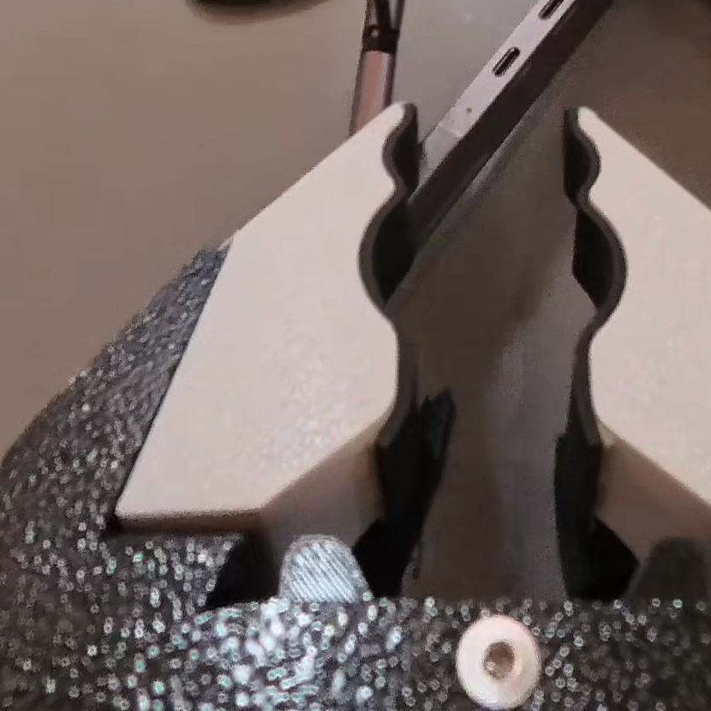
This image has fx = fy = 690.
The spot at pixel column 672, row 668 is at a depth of 5 cm.
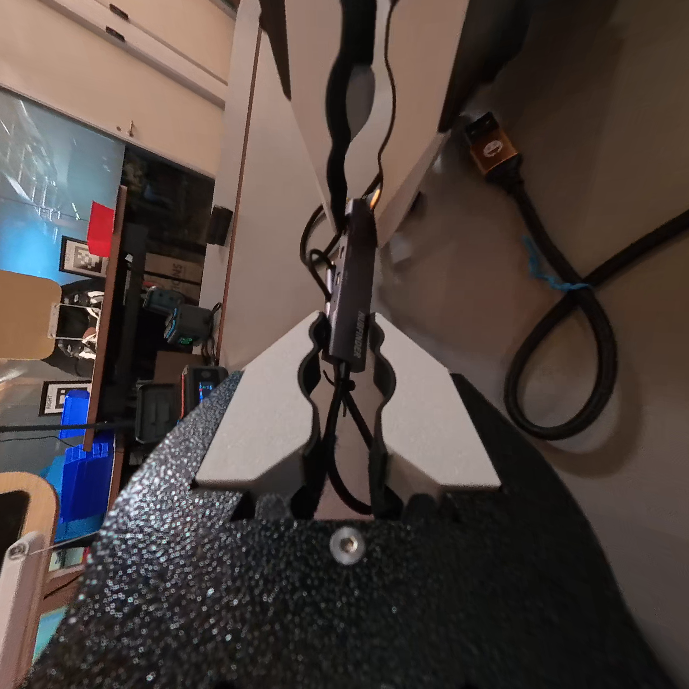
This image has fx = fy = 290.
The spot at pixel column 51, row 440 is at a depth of 281 cm.
